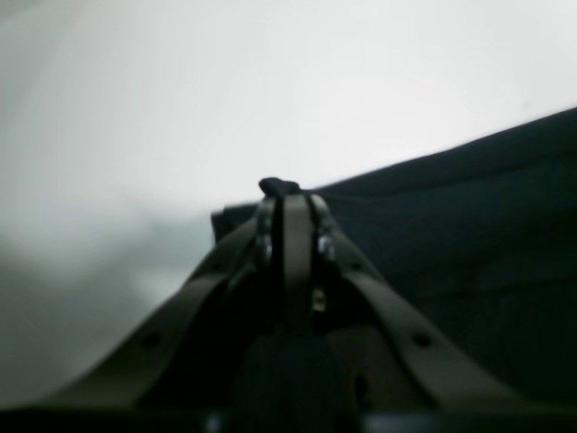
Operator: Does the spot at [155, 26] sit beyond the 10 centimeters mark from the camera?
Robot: Yes
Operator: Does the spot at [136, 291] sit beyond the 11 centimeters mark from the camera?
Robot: Yes
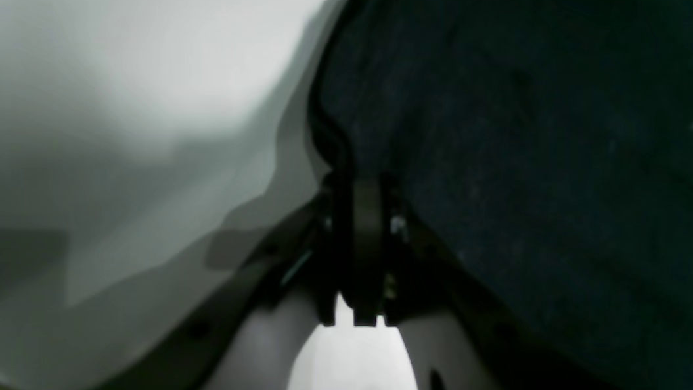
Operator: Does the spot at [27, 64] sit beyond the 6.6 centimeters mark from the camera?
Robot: Yes
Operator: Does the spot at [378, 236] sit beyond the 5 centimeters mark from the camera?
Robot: Yes
